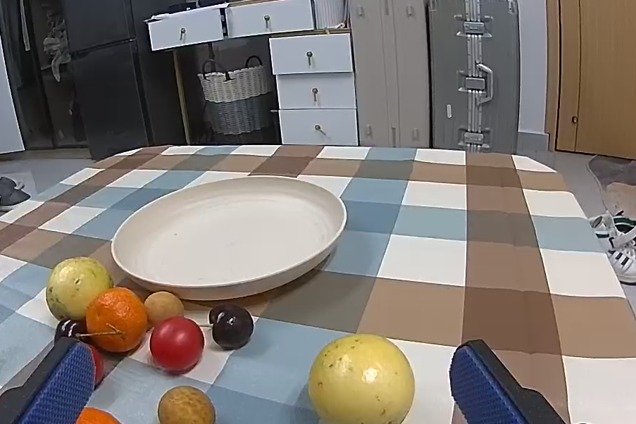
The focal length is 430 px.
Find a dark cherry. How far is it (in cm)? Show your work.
Location: (230, 320)
Endpoints: (228, 304), (236, 348)
Apparent span = √((236 − 228)² + (348 − 304)²) = 45 px
True span ≈ 2.9 cm
Depth = focal length × true span ÷ apparent span = 430 × 2.9 ÷ 45 = 27.7 cm
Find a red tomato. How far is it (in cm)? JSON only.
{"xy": [175, 339], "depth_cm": 25.1}
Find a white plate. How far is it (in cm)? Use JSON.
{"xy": [234, 237], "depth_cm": 41.0}
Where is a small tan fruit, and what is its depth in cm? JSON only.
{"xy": [187, 415], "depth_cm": 19.6}
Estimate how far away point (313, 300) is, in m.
0.314
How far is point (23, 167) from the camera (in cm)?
271.0
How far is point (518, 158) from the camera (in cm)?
53.4
